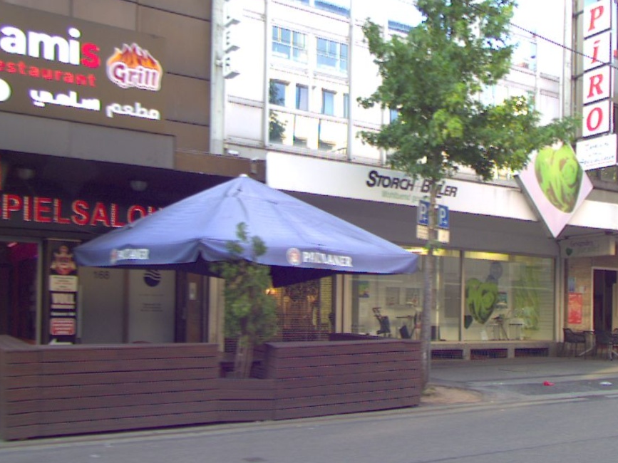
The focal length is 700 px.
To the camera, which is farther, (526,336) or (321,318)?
(526,336)

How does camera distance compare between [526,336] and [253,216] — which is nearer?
[253,216]

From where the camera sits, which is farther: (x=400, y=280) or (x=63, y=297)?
(x=400, y=280)

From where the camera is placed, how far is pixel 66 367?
7.85 m

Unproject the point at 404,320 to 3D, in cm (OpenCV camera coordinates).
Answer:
(244, 220, 1775)

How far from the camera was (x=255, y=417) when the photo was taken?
897 cm

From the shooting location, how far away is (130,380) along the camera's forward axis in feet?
26.9

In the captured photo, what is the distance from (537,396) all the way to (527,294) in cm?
945

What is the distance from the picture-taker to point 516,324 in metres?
20.2

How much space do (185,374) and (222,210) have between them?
2273mm

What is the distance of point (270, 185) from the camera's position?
12.4m

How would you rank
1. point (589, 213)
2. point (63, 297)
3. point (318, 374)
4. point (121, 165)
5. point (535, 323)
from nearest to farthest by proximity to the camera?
point (318, 374) → point (121, 165) → point (63, 297) → point (589, 213) → point (535, 323)

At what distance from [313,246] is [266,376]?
74.6 inches

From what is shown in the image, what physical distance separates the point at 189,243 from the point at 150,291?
19.8ft

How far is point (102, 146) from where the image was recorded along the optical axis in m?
11.0

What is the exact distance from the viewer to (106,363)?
8.10 metres

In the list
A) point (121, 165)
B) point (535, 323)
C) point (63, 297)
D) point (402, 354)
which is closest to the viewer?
point (402, 354)

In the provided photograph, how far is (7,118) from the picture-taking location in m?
10.3

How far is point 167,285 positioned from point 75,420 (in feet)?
22.0

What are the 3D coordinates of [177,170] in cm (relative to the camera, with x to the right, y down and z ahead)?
(-223, -98, 1210)

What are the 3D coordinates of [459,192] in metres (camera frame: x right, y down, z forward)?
(3.11, -0.75, 14.62)

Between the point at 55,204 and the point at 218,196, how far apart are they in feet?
14.3

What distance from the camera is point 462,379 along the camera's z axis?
43.4ft
